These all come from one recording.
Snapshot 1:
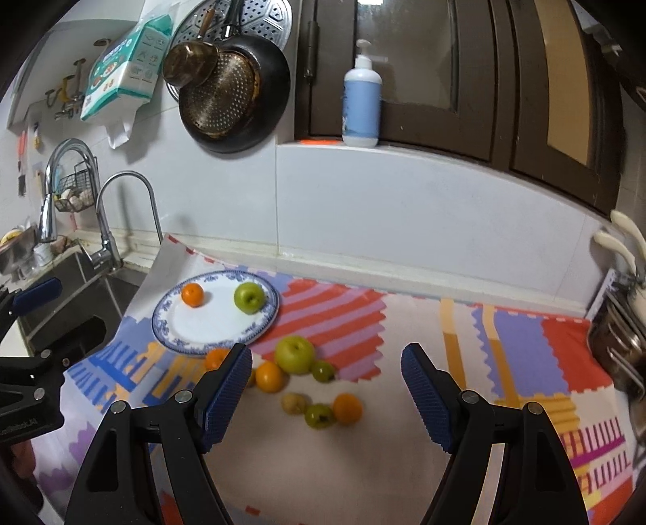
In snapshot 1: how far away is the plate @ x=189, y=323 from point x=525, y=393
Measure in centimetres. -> 52.7 centimetres
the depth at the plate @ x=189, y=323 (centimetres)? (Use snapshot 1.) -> 35.1 centimetres
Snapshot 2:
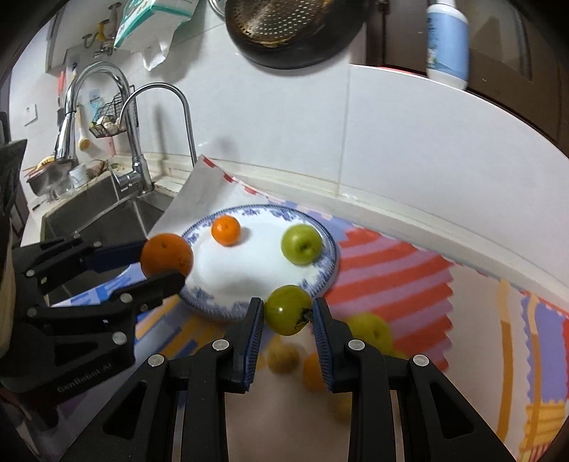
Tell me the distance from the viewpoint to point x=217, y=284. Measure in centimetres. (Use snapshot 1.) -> 44.2 centimetres
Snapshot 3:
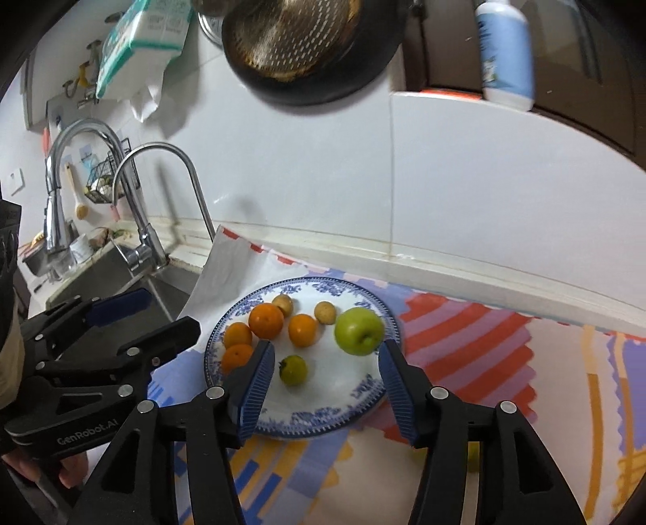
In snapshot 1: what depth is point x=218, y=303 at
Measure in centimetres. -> 40.0 centimetres
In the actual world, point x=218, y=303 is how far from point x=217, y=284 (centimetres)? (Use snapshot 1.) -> 5.6 centimetres
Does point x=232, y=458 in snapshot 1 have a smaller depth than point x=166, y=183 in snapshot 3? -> yep
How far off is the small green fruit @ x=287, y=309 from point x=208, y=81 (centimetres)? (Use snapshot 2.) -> 44.1 centimetres
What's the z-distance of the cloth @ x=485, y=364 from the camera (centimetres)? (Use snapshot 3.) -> 21.9 centimetres
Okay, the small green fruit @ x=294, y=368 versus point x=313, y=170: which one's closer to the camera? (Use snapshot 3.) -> the small green fruit @ x=294, y=368
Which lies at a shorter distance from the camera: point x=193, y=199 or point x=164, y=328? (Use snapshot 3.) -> point x=164, y=328
